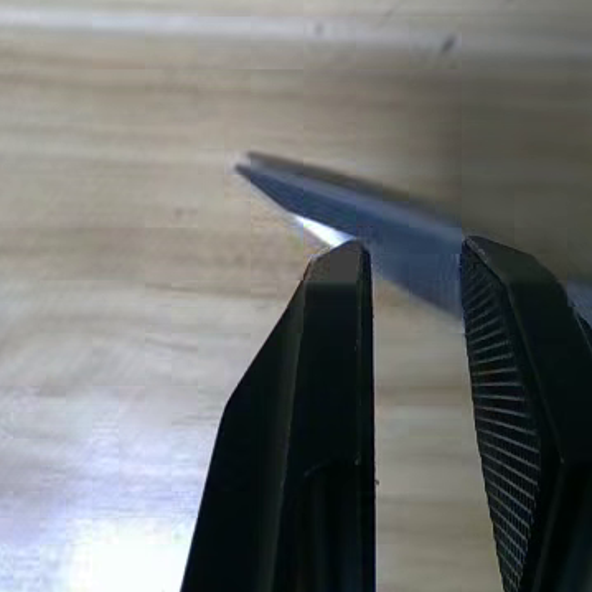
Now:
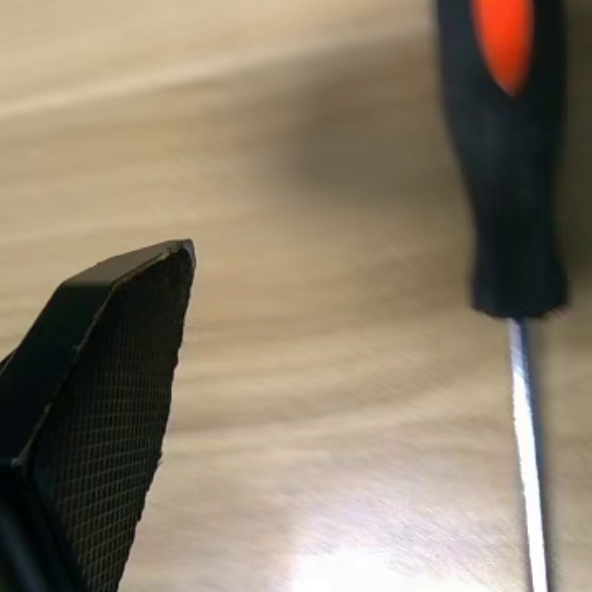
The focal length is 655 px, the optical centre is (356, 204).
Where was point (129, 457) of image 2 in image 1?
on the gripper
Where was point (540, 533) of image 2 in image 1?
out of view
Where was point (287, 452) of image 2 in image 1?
out of view
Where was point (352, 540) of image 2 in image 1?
out of view
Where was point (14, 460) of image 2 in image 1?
on the gripper
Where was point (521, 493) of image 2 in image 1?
out of view
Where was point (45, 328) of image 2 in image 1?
on the gripper
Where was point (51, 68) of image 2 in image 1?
out of view
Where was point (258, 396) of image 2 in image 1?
out of view
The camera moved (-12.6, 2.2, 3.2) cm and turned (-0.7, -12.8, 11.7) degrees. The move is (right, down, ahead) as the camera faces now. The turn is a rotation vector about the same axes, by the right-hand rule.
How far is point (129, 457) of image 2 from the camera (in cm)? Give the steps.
Match in image 1: it moves with the camera, so can't triangulate
Depth ≈ 7.6 cm
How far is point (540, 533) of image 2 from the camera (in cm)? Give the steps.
Match in image 1: out of view, so can't triangulate
Depth ≈ 13.5 cm
